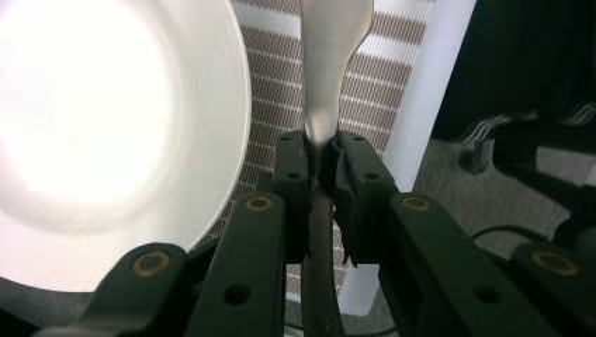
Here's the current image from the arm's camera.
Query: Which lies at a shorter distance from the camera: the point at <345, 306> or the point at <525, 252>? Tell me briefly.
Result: The point at <525, 252> is nearer.
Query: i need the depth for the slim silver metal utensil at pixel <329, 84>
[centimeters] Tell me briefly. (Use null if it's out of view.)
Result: Estimated at 9.9 cm.
